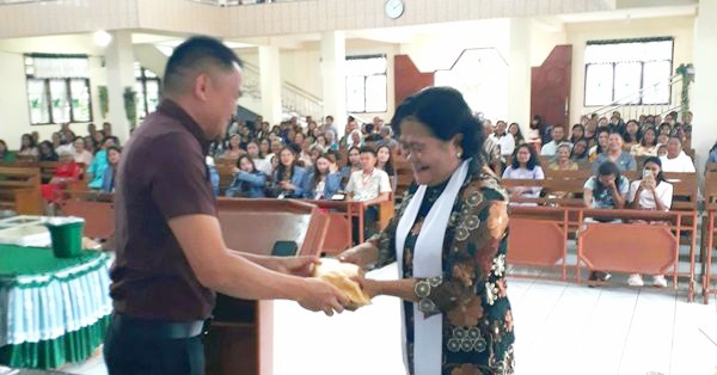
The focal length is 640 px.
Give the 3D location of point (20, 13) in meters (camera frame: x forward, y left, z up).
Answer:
(11.12, 5.91, 3.04)

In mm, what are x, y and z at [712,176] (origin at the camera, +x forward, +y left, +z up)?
(6191, -3453, 111)

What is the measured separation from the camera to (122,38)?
1105 cm

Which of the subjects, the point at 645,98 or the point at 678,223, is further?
the point at 645,98

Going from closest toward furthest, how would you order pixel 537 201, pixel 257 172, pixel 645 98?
pixel 537 201 < pixel 257 172 < pixel 645 98

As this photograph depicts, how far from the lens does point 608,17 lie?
44.6 feet

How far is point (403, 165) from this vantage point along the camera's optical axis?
810cm

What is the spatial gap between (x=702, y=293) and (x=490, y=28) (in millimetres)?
12550

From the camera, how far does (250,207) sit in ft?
8.64

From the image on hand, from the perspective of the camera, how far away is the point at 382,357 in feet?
12.6

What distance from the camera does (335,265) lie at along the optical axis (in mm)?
1910

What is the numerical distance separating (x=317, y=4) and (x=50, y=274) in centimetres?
946

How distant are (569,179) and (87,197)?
17.1ft

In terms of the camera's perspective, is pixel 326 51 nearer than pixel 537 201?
No

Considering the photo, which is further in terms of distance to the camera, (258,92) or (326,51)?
(258,92)

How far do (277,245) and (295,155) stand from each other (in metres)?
5.30

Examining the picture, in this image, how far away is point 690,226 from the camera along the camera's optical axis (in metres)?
5.12

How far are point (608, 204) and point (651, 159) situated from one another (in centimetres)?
52

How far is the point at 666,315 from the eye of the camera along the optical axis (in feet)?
14.8

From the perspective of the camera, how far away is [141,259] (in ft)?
4.97

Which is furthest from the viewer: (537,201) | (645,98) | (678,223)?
(645,98)

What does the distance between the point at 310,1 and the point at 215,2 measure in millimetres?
1946

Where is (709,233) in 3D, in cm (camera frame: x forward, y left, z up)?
(478, -264, -35)
